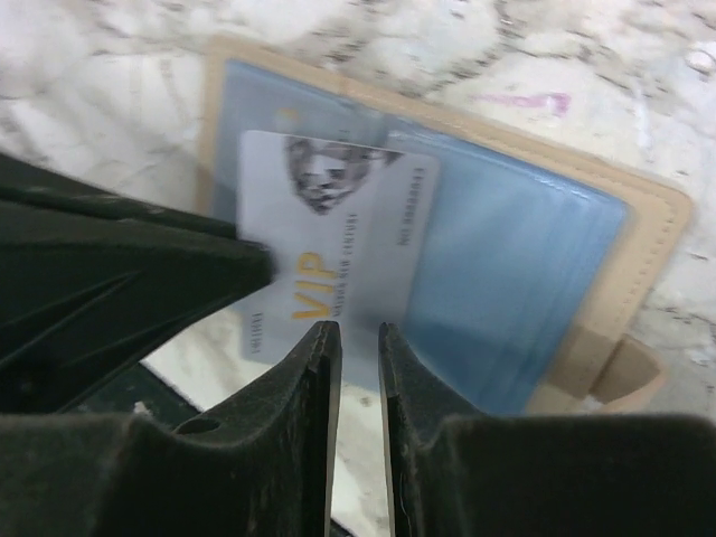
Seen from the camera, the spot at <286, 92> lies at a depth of 16.4 cm.
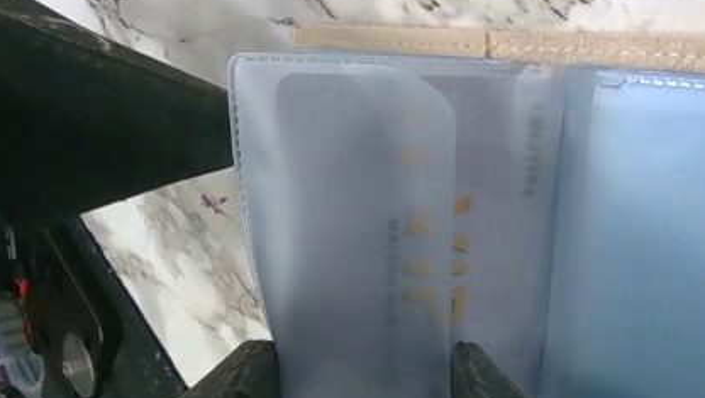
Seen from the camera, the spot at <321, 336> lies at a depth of 14.4 cm.
